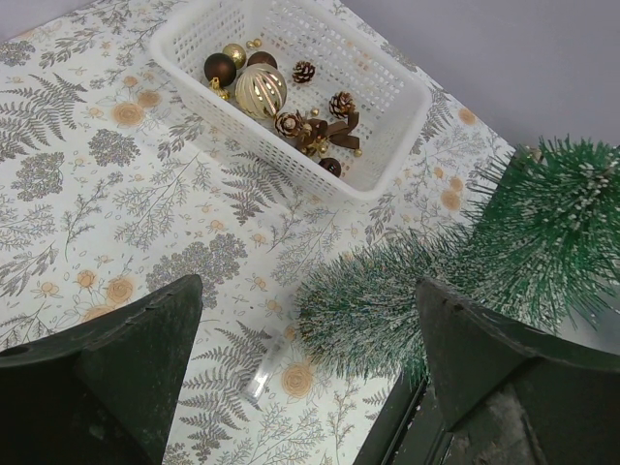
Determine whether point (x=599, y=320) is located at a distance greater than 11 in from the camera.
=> Yes.
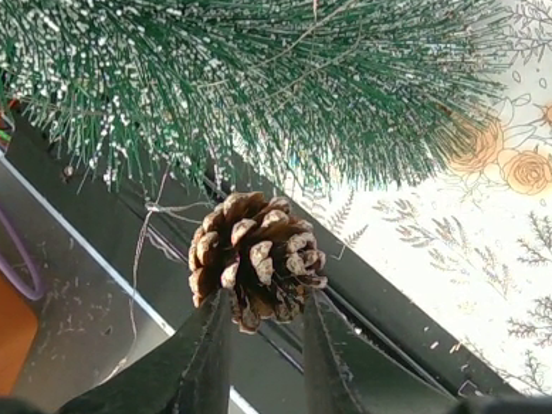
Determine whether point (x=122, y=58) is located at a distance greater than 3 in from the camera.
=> Yes.
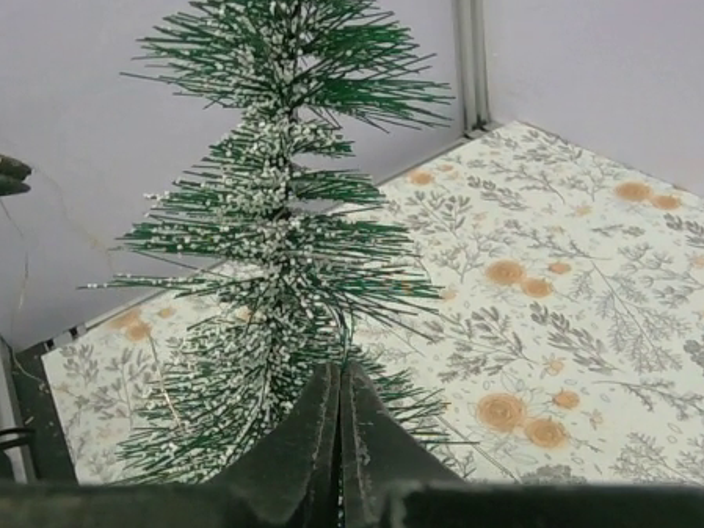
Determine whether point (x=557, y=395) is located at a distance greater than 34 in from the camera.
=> No.
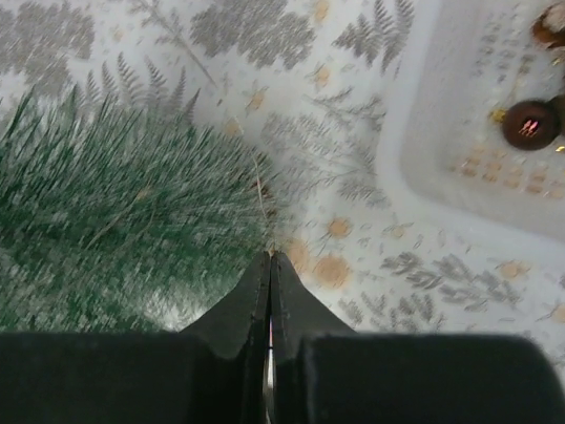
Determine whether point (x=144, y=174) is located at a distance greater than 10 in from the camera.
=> Yes.
